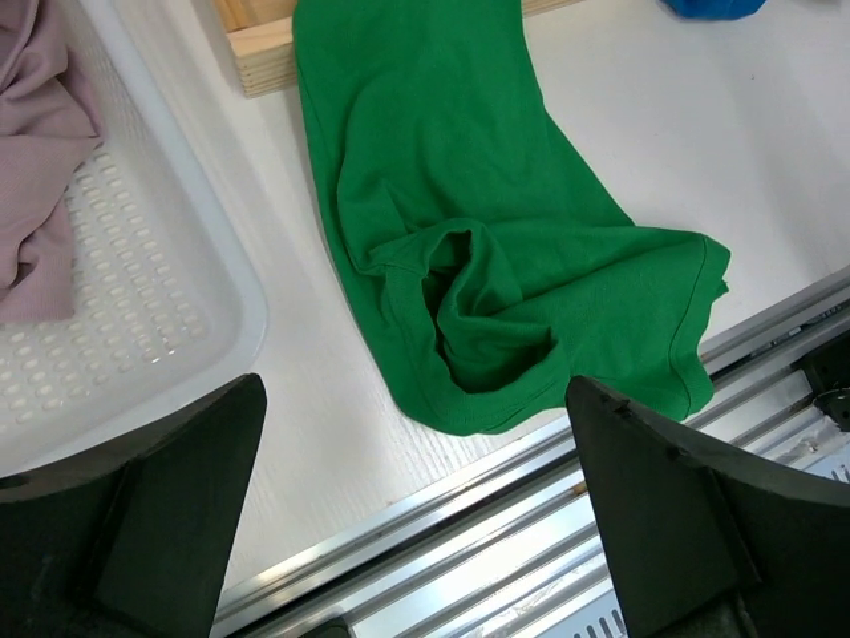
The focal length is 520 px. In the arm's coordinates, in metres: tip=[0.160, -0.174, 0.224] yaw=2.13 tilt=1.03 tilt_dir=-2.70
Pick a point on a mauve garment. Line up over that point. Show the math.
Mauve garment: at (40, 160)
Spot straight below the gripper: (363, 397)
Error right in the picture ≈ -0.200 m
Error up in the picture ≈ 0.137 m
Picture right, in the arm's axes = (cos(yaw), sin(yaw)) = (cos(2.13), sin(2.13)) = (-0.531, 0.848)
Picture up, in the arm's axes = (-sin(yaw), cos(yaw)) = (-0.848, -0.531)
Move = error right × picture right + error up × picture up = -0.200 × (-0.531, 0.848) + 0.137 × (-0.848, -0.531) = (-0.010, -0.242) m
Target = tip + move = (0.160, -0.174) + (-0.010, -0.242) = (0.150, -0.416) m
Length of the move = √((-0.010)² + (-0.242)²) = 0.242 m
Lined up before moving (within 0.02 m)? 0.242 ≥ 0.02, so no
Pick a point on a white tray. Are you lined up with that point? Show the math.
White tray: at (201, 346)
Spot straight below the gripper: (363, 397)
Error right in the picture ≈ -0.107 m
Error up in the picture ≈ 0.032 m
Picture right, in the arm's axes = (cos(yaw), sin(yaw)) = (cos(2.13), sin(2.13)) = (-0.531, 0.848)
Picture up, in the arm's axes = (-sin(yaw), cos(yaw)) = (-0.848, -0.531)
Move = error right × picture right + error up × picture up = -0.107 × (-0.531, 0.848) + 0.032 × (-0.848, -0.531) = (0.030, -0.108) m
Target = tip + move = (0.160, -0.174) + (0.030, -0.108) = (0.190, -0.282) m
Length of the move = √(0.030² + (-0.108)²) = 0.112 m
Lined up (within 0.02 m)? 0.112 ≥ 0.02, so no
